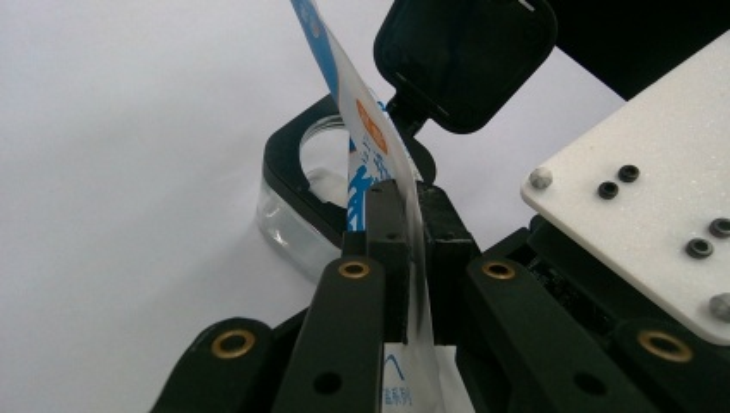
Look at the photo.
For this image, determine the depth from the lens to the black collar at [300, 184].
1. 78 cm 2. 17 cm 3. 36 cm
2. 17 cm
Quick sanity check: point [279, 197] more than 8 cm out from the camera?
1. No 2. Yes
2. Yes
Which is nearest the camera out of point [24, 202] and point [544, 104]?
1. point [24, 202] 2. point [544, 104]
1. point [24, 202]
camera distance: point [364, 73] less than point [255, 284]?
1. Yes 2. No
2. No
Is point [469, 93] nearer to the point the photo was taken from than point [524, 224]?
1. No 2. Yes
2. Yes
